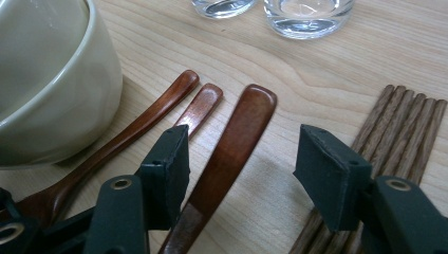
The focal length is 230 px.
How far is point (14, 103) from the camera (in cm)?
9.2
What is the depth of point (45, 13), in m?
0.093
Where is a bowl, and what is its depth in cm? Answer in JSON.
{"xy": [62, 119], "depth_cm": 11.2}
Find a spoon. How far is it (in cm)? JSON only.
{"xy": [197, 214], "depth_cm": 12.1}
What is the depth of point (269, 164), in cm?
13.0
